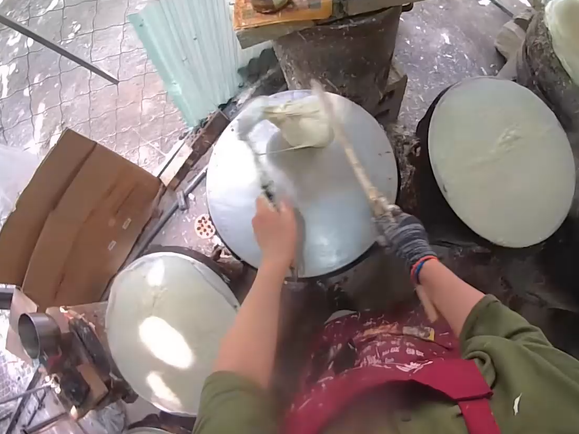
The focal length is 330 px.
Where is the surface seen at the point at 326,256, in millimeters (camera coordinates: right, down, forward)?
(72, 78, 629)

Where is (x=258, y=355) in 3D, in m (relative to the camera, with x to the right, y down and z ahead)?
(-0.044, 0.193, 0.422)

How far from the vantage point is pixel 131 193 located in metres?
1.42

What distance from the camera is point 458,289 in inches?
16.14

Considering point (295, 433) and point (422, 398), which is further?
point (295, 433)

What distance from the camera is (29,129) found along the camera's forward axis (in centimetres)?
199.3

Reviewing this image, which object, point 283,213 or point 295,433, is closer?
point 295,433

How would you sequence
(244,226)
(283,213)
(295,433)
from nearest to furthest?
(295,433) → (283,213) → (244,226)

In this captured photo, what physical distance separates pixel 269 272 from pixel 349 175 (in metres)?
0.26

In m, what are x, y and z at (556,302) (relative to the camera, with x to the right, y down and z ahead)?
(0.828, 0.261, 0.722)

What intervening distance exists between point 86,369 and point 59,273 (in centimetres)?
83.9

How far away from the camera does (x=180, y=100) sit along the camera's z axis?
117.0 cm

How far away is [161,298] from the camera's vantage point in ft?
2.16

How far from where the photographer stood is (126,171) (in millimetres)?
1278

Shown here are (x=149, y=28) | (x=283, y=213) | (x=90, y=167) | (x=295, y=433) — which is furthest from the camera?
(x=90, y=167)

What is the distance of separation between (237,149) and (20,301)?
1.26 meters

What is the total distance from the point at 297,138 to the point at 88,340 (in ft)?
2.59

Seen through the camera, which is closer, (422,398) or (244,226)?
(422,398)

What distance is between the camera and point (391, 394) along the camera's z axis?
0.829 feet

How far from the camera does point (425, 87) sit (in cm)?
143.8

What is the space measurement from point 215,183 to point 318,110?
0.862 feet

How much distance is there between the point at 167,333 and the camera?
0.65m

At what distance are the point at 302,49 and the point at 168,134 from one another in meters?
1.23
